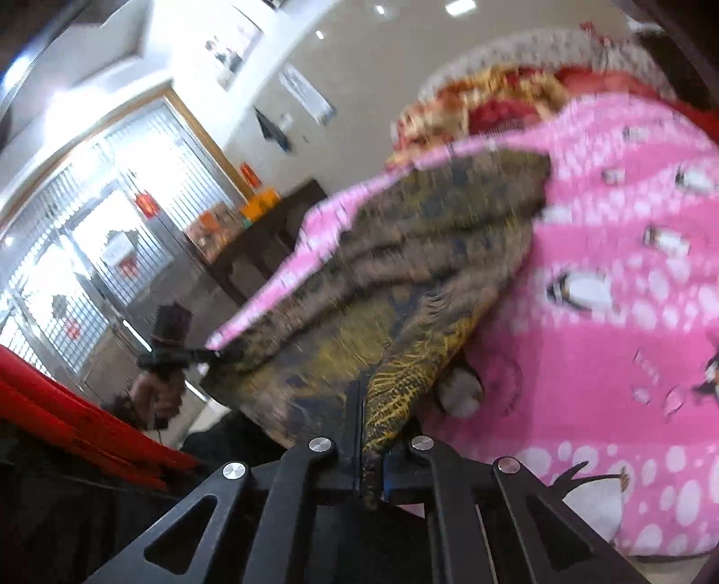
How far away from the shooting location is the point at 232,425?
0.397 m

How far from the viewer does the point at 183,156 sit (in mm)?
1908

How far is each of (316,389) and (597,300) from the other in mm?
230

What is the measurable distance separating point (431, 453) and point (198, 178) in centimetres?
286.7

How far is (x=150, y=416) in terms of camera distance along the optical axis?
0.336 meters

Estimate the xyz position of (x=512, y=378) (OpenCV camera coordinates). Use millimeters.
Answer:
(89, 36, 144)

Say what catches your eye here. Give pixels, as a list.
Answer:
- blanket (606,359)

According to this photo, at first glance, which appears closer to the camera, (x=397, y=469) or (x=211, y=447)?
(x=397, y=469)

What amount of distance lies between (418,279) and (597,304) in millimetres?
190

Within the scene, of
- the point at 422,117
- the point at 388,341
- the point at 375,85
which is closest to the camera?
the point at 388,341

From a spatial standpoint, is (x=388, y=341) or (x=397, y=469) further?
(x=388, y=341)

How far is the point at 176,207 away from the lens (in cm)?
195.4

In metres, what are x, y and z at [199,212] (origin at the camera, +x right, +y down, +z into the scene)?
(-1.490, -0.967, 2.103)

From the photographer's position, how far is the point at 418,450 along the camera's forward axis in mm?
77

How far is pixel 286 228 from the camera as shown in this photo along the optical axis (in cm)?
198.6

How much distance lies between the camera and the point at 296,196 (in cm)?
188.6

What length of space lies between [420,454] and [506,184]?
373mm

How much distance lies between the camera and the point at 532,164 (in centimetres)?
30.4
